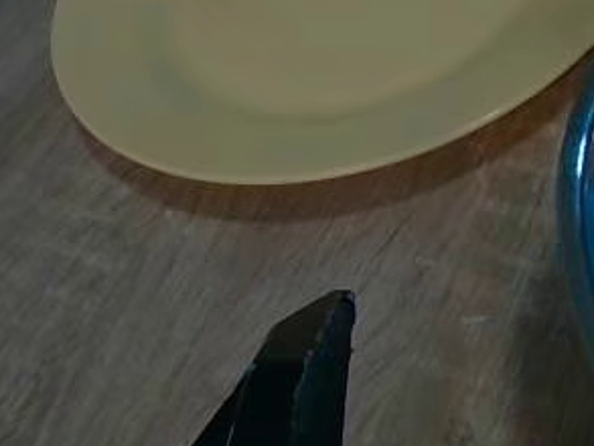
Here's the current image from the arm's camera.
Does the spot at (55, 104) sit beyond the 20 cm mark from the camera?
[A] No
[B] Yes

[B]

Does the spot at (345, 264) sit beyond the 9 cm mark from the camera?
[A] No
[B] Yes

[B]

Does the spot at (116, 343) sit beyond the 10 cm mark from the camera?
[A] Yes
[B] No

[A]

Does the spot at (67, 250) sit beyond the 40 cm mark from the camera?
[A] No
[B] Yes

[A]

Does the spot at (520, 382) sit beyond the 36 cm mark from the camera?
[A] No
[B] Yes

[A]

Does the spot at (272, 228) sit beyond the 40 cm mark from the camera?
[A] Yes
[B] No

[B]

